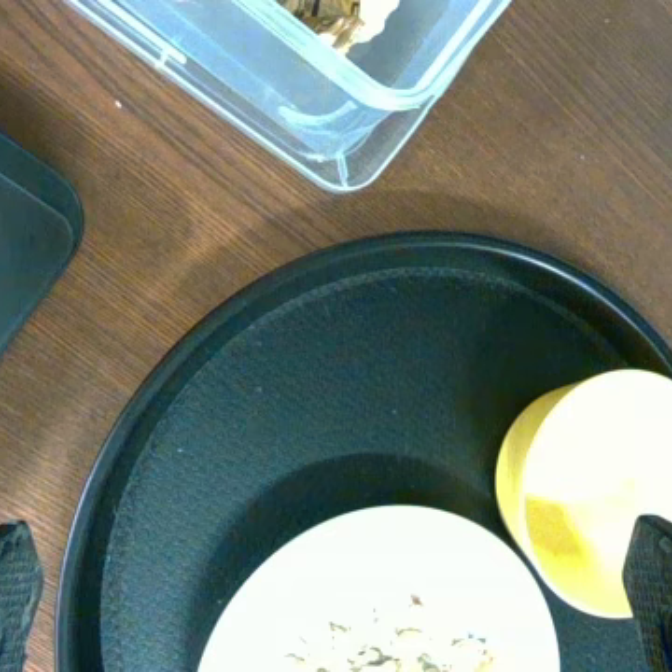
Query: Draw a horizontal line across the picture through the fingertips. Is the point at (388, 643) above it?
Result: No
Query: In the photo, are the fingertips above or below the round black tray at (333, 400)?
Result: Below
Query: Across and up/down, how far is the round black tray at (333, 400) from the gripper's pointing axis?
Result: 0.2cm left / 9.1cm down
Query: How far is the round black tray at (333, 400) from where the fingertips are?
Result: Approximately 21.2cm
